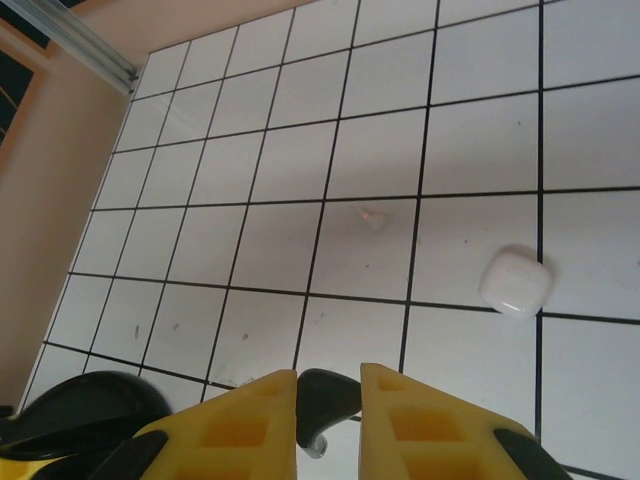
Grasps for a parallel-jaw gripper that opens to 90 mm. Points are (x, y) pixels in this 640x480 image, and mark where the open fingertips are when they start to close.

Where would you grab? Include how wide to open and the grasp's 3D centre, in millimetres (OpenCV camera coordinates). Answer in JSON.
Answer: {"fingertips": [[503, 242], [531, 333]], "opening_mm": 73, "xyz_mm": [151, 32, 301]}

